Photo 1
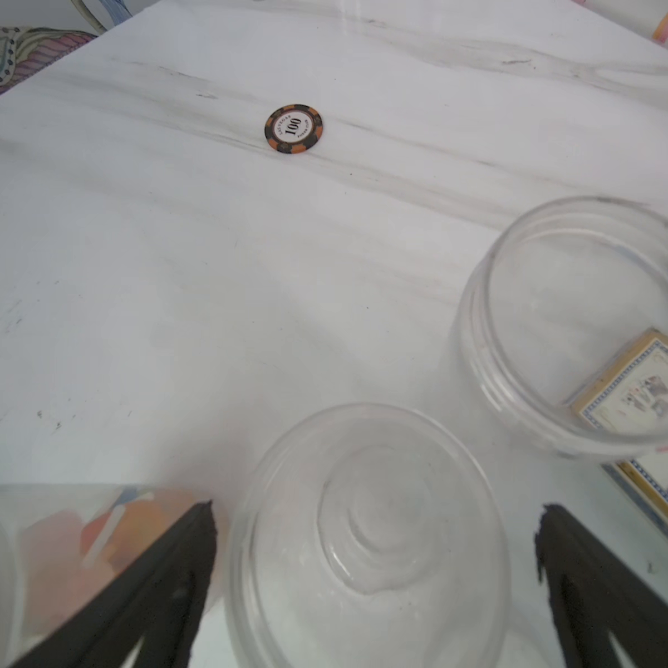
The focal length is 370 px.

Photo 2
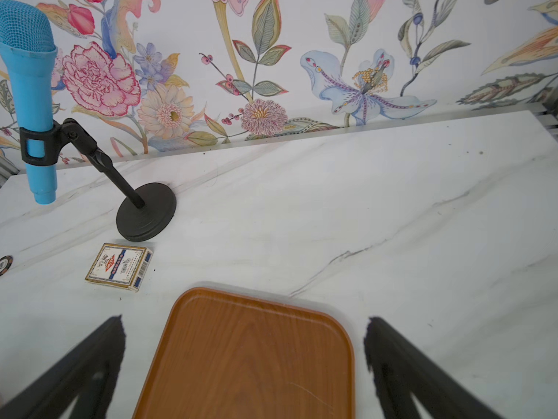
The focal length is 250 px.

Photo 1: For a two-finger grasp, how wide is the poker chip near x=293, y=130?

About 4.1 cm.

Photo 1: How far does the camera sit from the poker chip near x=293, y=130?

It's roughly 25.4 cm from the lens.

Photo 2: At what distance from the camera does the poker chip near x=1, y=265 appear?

47.6 cm.

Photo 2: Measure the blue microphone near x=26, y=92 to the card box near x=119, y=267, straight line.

Estimated: 24.1 cm.

